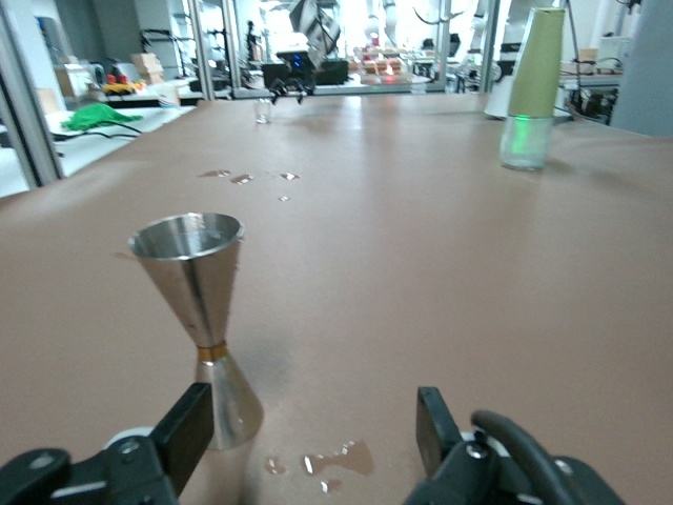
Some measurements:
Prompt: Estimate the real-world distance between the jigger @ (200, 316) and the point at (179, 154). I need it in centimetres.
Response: Roughly 75.8 centimeters.

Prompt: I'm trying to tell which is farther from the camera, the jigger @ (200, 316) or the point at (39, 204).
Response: It would be the point at (39, 204).

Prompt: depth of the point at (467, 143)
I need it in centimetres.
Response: Maybe 86.3 centimeters.

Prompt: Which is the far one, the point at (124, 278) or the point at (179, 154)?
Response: I'd go with the point at (179, 154).

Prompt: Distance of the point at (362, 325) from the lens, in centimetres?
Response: The depth is 31.1 centimeters.

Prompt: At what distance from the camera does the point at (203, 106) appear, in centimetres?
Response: Depth: 156.3 centimeters.

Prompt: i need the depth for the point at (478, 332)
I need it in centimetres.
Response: Estimated at 29.9 centimeters.

